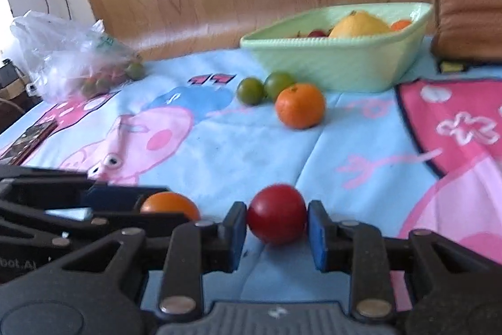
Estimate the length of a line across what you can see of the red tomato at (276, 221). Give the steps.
Actual size ~ 2.8 cm
Edges: (276, 183), (276, 246)
Size in the image = 246 - 183 = 63 px
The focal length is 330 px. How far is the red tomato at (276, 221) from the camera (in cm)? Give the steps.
Depth = focal length * actual size / size in the image = 330 * 2.8 / 63 = 14.7 cm
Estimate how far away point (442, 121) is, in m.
0.216
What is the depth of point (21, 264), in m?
0.090
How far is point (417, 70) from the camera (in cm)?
30.6
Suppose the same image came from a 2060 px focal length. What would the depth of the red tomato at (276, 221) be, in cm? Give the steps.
Depth = focal length * actual size / size in the image = 2060 * 2.8 / 63 = 91.6 cm
